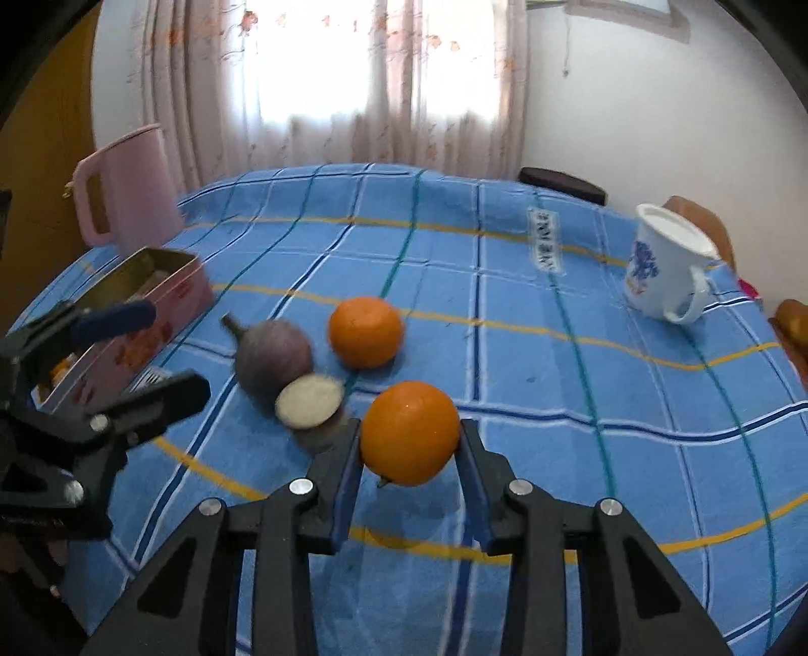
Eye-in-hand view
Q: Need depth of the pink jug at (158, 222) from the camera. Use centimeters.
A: 35.6 cm or so.
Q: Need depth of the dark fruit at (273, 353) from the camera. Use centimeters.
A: 14.7 cm or so.
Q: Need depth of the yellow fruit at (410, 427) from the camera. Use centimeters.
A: 10.0 cm or so.
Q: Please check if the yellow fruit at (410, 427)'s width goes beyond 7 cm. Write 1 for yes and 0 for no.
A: 0
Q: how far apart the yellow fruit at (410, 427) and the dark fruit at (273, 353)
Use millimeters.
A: About 87 mm.
